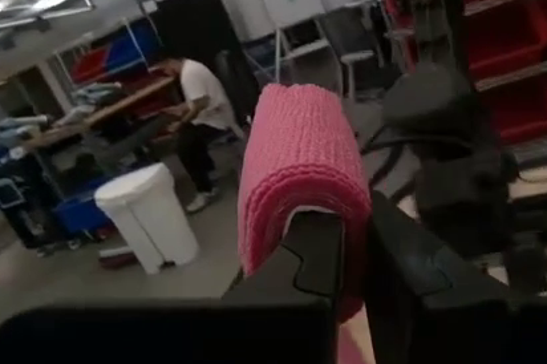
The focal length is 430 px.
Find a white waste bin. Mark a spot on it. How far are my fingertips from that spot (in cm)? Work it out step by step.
Where the fingertips would meet: pixel (352, 210), depth ≈ 11.0 cm
White waste bin: pixel (137, 198), depth ≈ 245.5 cm
Forward = object depth - fingertip depth = 245.5 - 11.0 = 234.5 cm
Right of the fingertips ≈ -101.1 cm
Down from the fingertips ≈ 34.3 cm
Total distance = sqrt(forward^2 + right^2 + down^2) = sqrt(234.5^2 + (-101.1)^2 + 34.3^2) = 257.7 cm
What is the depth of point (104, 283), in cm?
282.3
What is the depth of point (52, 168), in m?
3.44
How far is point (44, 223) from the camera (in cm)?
356.7
